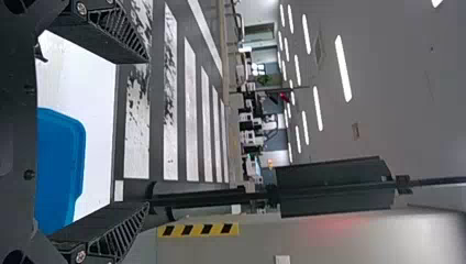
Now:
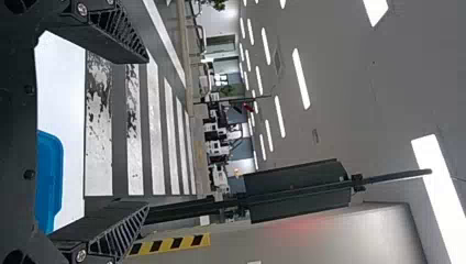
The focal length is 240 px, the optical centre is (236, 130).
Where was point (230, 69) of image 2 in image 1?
[268, 59]
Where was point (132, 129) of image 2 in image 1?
[169, 116]
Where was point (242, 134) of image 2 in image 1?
[277, 125]
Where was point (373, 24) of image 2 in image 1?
[434, 5]
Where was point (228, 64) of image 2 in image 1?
[265, 53]
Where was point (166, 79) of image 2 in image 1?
[203, 68]
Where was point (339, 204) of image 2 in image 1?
[379, 205]
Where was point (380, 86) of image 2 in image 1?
[438, 77]
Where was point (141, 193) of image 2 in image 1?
[175, 178]
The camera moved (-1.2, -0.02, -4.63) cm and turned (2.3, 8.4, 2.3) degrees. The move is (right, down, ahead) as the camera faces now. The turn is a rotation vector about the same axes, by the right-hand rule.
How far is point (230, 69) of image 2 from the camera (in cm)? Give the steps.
Match in image 1: (268, 59)
Lens distortion: small
Without the rotation = (268, 59) rotated by (-2.3, -8.4, -2.3) degrees = (230, 69)
Disparity in x = 230 − 230 = 0 px, too small to triangulate
Depth by eye ≈ 1131.1 cm
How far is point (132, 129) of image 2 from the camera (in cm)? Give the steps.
Match in image 1: (169, 116)
Lens distortion: small
Without the rotation = (169, 116) rotated by (-2.3, -8.4, -2.3) degrees = (129, 129)
Disparity in x = 129 − 132 = -3 px, too small to triangulate
Depth by eye ≈ 274.0 cm
